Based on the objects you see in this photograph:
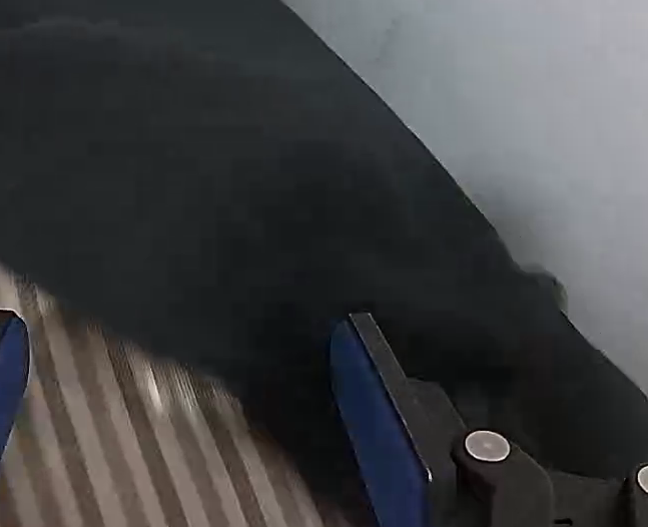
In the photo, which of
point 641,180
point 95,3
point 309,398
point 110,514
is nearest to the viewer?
point 110,514

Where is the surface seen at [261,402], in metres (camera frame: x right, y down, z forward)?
(-0.013, 0.030, 0.131)

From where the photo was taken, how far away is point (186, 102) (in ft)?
0.457

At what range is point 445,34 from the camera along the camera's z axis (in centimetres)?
30.0

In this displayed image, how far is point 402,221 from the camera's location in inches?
5.87

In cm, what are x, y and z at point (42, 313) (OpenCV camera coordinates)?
(-6.1, 1.2, 12.5)

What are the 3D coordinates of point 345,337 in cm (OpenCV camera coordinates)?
(0.4, 1.4, 11.8)

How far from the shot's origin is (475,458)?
8.1 centimetres

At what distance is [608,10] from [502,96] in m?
0.074

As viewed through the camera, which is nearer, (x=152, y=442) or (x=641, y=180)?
(x=152, y=442)

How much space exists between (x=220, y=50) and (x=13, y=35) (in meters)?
0.056

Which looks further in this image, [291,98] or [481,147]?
[481,147]

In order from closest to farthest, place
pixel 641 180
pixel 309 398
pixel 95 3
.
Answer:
pixel 309 398, pixel 95 3, pixel 641 180

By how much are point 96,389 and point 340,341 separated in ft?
0.170

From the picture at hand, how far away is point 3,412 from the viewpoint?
3.59 inches

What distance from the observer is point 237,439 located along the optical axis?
0.130 meters

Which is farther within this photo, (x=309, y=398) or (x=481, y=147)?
(x=481, y=147)

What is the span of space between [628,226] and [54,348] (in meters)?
0.229

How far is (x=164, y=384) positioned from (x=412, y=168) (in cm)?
8.2

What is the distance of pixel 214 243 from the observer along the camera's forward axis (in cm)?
13.4

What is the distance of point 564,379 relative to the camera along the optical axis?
143mm

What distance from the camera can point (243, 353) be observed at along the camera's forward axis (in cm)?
13.2
